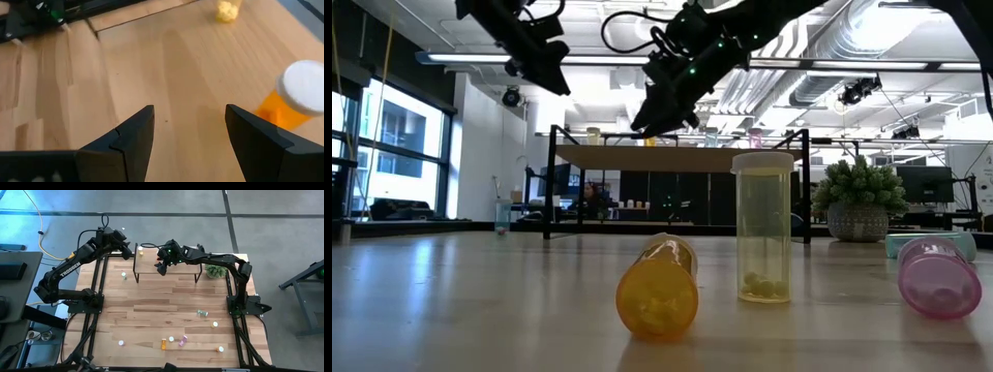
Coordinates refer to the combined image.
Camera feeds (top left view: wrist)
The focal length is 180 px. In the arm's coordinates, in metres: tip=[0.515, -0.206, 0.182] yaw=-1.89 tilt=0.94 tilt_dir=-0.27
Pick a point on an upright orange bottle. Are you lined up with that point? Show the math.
Upright orange bottle: pixel (303, 96)
Where the gripper would land if it went straight down: (193, 128)
Gap right in the picture: about 0.050 m
Gap up in the picture: about -0.005 m (measured parallel to the ground, though from here the point appears above the landing spot)
Picture right, in the arm's axes = (cos(yaw), sin(yaw)) = (cos(-1.89), sin(-1.89)) = (-0.314, -0.949)
Picture up, in the arm's axes = (-sin(yaw), cos(yaw)) = (0.949, -0.314)
Move = gap right * picture right + gap up * picture up = 0.050 * (-0.314, -0.949) + (-0.005) * (0.949, -0.314) = (-0.020, -0.046) m
New position = tip + move = (0.515, -0.206) + (-0.020, -0.046) = (0.495, -0.252) m
Length of the move = sqrt((-0.020)^2 + (-0.046)^2) = 0.050 m
Lined up (within 0.02 m)? 0.050 >= 0.02, so no
